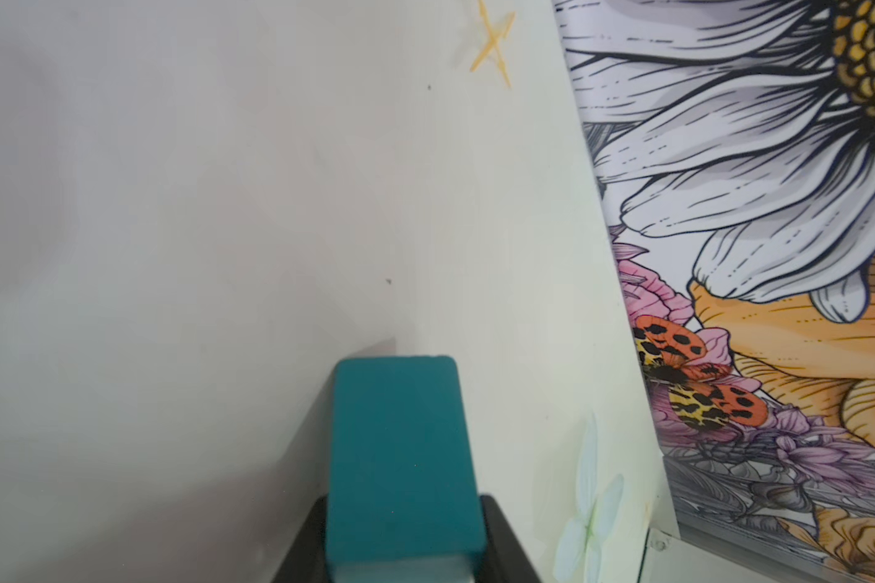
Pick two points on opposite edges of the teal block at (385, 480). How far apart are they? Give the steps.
Actual size ≈ 2.9 cm
Edges: (330, 485), (474, 473)
Apparent size = √((474 - 330)² + (485 - 473)²) = 144 px
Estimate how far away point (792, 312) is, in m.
0.259
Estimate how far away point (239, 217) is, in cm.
8.0
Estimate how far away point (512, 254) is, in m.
0.158
